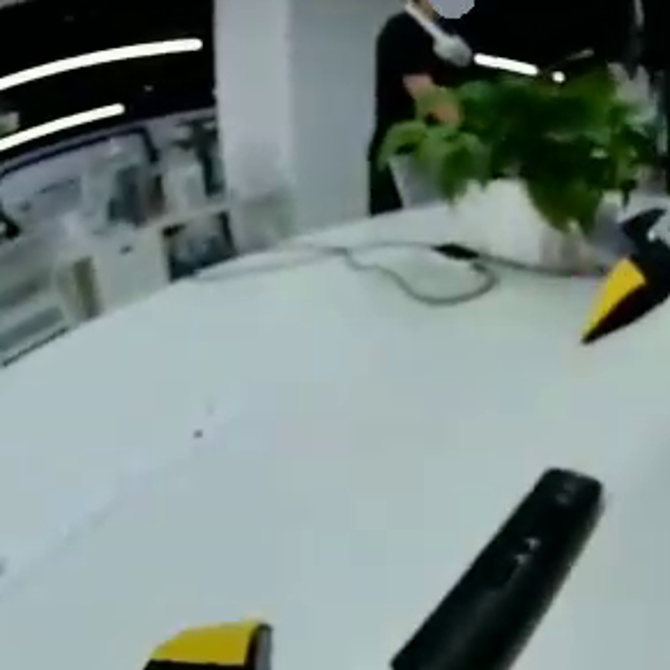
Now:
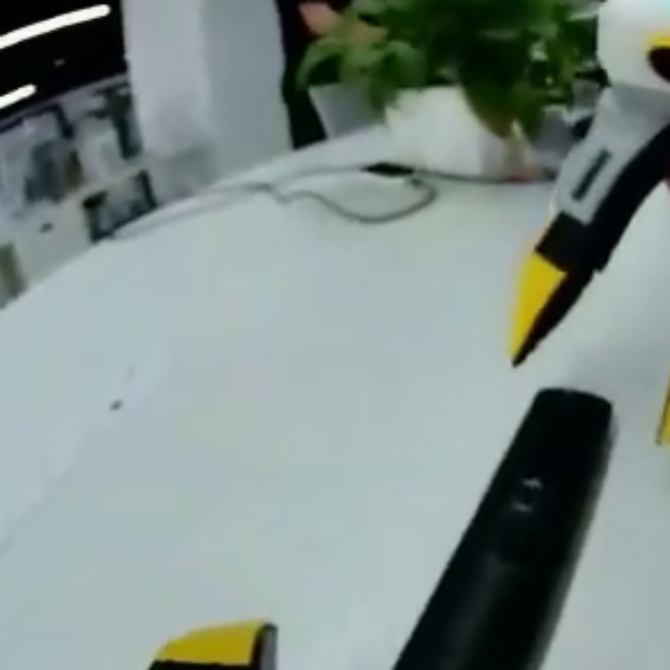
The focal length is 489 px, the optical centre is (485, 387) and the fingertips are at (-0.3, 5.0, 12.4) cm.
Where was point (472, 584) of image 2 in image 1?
[467, 606]
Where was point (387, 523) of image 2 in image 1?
[412, 556]
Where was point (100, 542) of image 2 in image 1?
[163, 544]
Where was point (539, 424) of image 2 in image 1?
[545, 494]
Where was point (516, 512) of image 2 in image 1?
[513, 560]
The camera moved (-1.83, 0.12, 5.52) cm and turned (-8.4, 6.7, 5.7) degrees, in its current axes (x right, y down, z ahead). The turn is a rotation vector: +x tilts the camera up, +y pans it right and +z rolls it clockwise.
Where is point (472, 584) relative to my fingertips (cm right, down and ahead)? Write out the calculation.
In image 1: (467, 606)
Lens distortion: too large to triangulate
Depth by eye ≈ 15.3 cm
Right of the camera ≈ -0.4 cm
Down from the camera ≈ 6.6 cm
Offset = (right, down, depth) - fingertips = (-0.4, 6.6, 15.3) - (-0.3, 5.0, 12.4) = (-0.1, 1.6, 2.9) cm
Between the fingers? no
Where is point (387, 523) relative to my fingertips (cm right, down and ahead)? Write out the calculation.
In image 1: (412, 556)
Lens distortion: too large to triangulate
Depth by eye ≈ 18.8 cm
Right of the camera ≈ -3.9 cm
Down from the camera ≈ 5.5 cm
Offset = (right, down, depth) - fingertips = (-3.9, 5.5, 18.8) - (-0.3, 5.0, 12.4) = (-3.6, 0.5, 6.4) cm
Between the fingers? no
